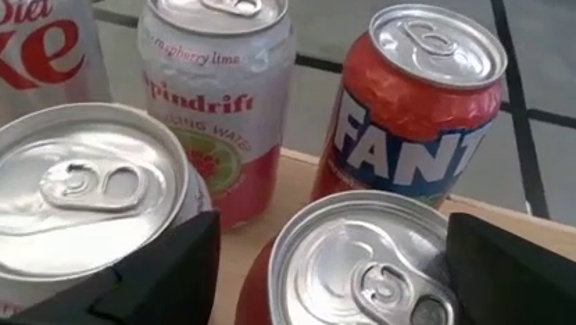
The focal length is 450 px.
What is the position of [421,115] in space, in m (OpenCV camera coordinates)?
(0.049, -0.017, 0.164)

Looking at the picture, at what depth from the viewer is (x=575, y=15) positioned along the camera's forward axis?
7.448ft

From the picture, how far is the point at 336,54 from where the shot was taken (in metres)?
1.819

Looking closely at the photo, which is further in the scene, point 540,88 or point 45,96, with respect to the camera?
point 540,88

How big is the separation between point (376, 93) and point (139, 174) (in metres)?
0.093

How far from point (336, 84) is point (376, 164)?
5.036ft

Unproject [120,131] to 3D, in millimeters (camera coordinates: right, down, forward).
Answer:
(-46, -9, 125)

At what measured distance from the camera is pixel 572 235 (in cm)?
27.9

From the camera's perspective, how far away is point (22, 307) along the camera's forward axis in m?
0.098

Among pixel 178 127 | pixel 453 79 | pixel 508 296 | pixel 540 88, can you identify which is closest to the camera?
pixel 508 296

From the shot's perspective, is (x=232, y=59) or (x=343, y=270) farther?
(x=232, y=59)

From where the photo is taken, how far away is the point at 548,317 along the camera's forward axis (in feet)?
0.229

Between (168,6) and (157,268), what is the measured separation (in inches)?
5.01

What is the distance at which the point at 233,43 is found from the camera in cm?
16.3

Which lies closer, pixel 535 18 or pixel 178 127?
pixel 178 127

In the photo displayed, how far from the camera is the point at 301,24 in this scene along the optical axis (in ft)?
6.411

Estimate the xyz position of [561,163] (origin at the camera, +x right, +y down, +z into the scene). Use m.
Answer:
(0.928, 0.002, 1.505)

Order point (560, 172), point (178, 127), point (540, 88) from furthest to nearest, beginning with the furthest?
point (540, 88)
point (560, 172)
point (178, 127)

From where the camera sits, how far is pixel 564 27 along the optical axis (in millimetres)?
2175

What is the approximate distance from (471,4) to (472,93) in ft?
7.804

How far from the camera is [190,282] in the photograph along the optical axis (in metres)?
0.084

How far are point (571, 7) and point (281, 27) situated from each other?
273.8 cm

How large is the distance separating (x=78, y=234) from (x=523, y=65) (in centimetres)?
213.2
